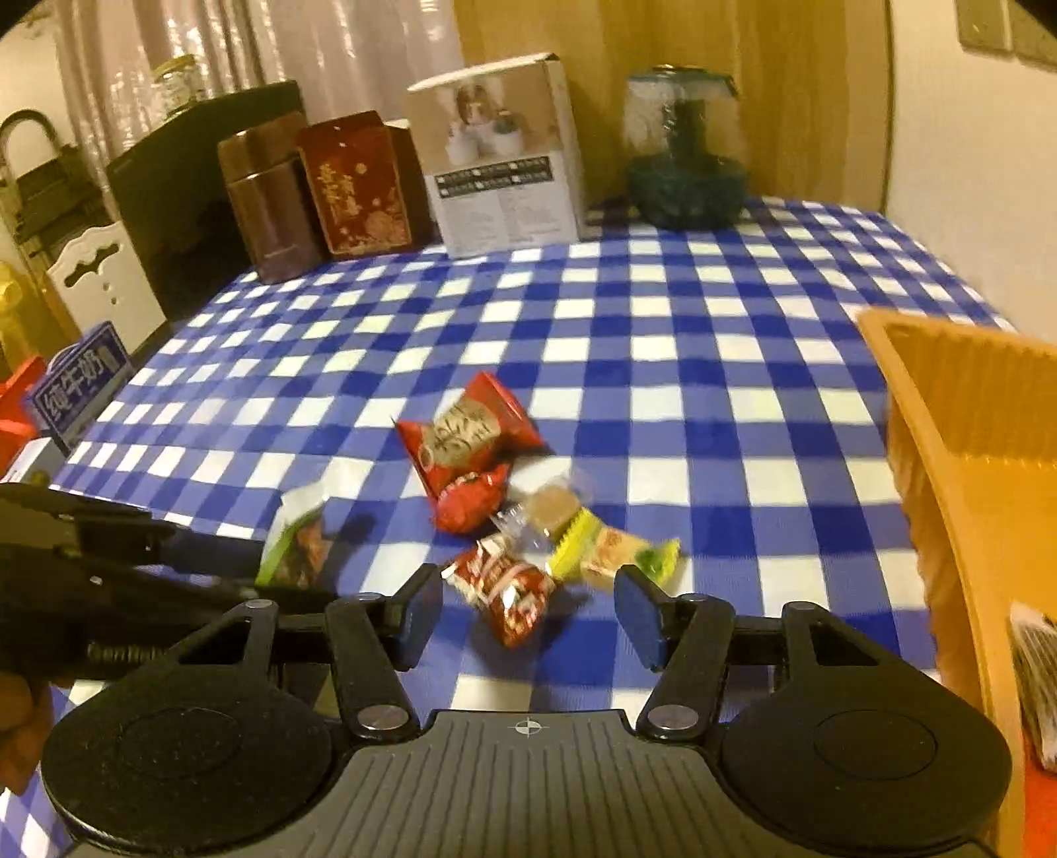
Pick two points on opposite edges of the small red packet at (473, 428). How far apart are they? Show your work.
Real span ≈ 5.8 cm
Endpoints: (411, 458), (521, 406)
Span in pixels = √((521 - 411)² + (458 - 406)²) = 122 px
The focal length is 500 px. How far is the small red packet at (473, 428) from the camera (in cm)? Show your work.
Depth = focal length × real span / span in pixels = 500 × 5.8 / 122 = 23.8 cm
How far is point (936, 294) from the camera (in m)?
0.301
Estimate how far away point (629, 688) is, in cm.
15.1
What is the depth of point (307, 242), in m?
0.490
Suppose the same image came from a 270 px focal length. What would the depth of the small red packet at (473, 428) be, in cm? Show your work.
Depth = focal length × real span / span in pixels = 270 × 5.8 / 122 = 12.8 cm
